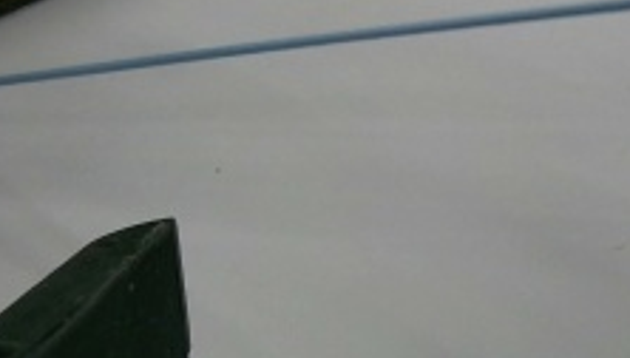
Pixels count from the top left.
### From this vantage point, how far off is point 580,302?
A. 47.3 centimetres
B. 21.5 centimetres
B.

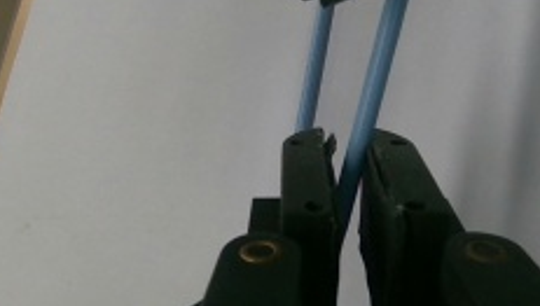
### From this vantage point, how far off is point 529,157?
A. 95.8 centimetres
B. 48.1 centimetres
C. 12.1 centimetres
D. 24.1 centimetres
C.

